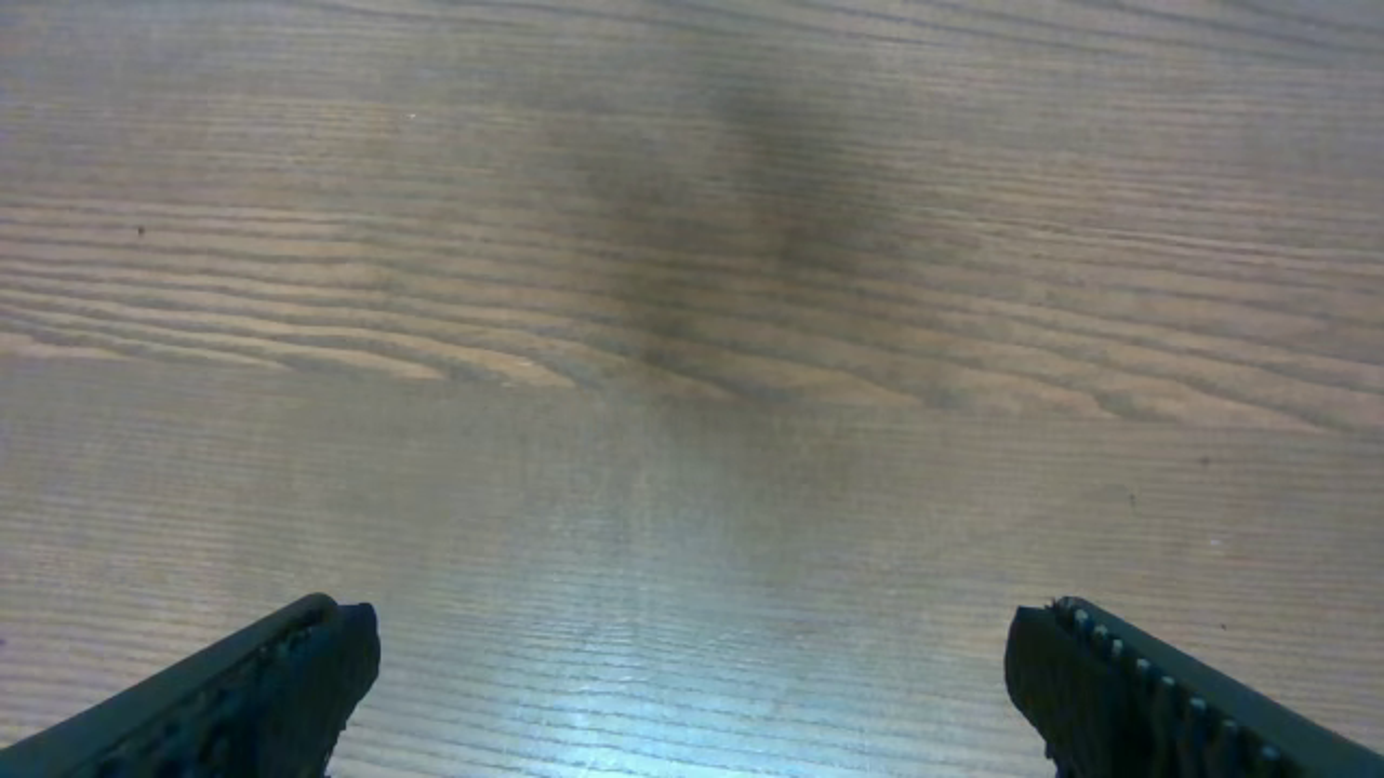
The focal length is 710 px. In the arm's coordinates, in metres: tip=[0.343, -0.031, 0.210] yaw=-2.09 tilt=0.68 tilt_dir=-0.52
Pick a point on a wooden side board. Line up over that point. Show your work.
Wooden side board: at (695, 586)
Where the gripper would land: (692, 579)
Error right in the picture ≈ 0.001 m
Error up in the picture ≈ -0.004 m
Picture right, in the arm's axes = (cos(yaw), sin(yaw)) = (cos(-2.09), sin(-2.09)) = (-0.496, -0.868)
Picture up, in the arm's axes = (-sin(yaw), cos(yaw)) = (0.868, -0.496)
Move = error right · picture right + error up · picture up = 0.001 · (-0.496, -0.868) + (-0.004) · (0.868, -0.496) = (-0.004, 0.001) m
Goal = tip + move = (0.343, -0.031) + (-0.004, 0.001) = (0.339, -0.030) m
Length of the move = √((-0.004)² + 0.001²) = 0.004 m
Lined up before moving (within 0.02 m)? 0.004 < 0.02, so yes
